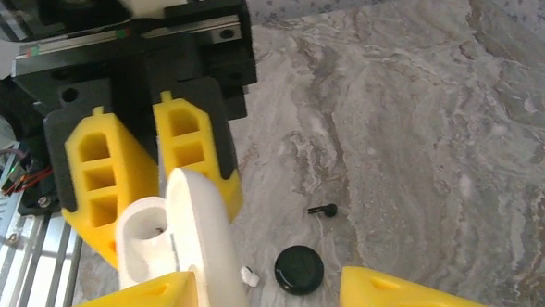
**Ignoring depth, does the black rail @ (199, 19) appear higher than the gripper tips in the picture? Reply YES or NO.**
YES.

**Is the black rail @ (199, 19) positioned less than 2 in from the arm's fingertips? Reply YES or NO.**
NO.

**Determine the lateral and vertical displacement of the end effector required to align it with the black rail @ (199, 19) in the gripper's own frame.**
Left 1.1 in; up 2.2 in.

